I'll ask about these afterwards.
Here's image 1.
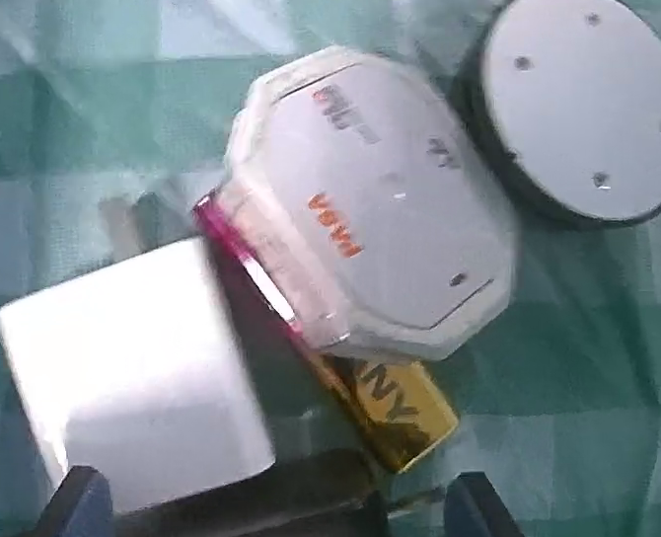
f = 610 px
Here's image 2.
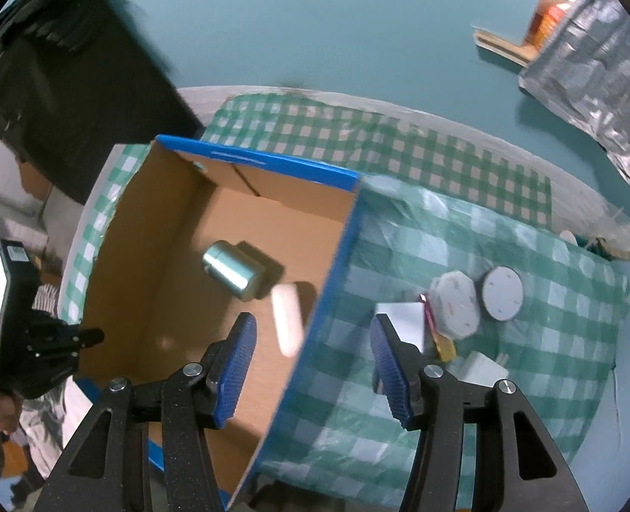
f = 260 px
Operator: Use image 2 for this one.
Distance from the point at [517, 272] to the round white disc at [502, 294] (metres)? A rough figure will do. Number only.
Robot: 0.06
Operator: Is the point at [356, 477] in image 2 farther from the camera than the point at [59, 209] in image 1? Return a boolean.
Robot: True
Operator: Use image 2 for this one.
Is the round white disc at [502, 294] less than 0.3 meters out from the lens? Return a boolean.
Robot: True
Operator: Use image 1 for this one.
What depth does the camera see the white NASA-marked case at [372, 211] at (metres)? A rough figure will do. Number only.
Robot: 0.12
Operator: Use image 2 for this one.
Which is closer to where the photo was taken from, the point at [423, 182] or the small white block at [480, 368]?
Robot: small white block at [480, 368]
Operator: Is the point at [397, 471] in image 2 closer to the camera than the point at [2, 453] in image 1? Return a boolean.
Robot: False
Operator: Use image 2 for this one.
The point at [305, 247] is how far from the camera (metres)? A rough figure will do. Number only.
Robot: 0.29
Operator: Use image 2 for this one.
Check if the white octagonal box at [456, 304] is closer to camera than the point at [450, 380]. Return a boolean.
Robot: False
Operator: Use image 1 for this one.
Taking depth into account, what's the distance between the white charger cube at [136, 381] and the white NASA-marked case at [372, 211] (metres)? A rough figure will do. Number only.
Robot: 0.06
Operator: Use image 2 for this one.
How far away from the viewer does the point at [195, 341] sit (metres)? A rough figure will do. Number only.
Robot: 0.28
